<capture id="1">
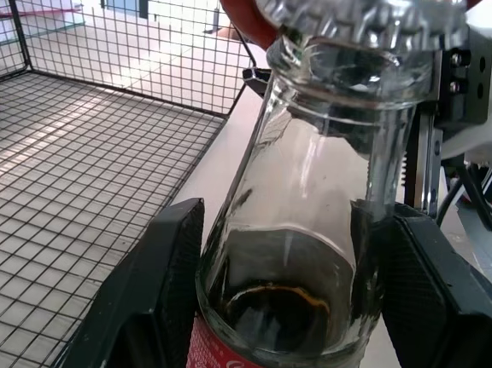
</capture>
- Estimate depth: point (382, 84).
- 2.6 in.
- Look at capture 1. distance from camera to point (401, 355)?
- 3.0 in.
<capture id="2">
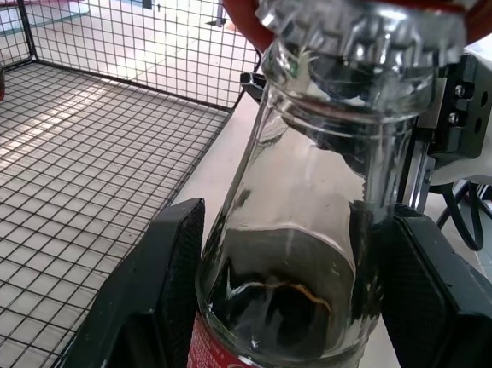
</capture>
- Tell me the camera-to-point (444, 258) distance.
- 2.7 in.
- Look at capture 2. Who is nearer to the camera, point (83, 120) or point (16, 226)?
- Point (16, 226).
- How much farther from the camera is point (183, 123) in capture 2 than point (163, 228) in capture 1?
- 11.0 in.
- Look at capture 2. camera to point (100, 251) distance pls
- 8.5 in.
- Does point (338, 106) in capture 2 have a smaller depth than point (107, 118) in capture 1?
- Yes.
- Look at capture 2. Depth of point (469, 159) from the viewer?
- 5.8 in.
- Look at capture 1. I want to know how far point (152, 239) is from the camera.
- 3.0 in.
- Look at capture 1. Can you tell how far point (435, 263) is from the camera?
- 2.5 in.
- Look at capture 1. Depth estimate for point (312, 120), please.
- 2.9 in.
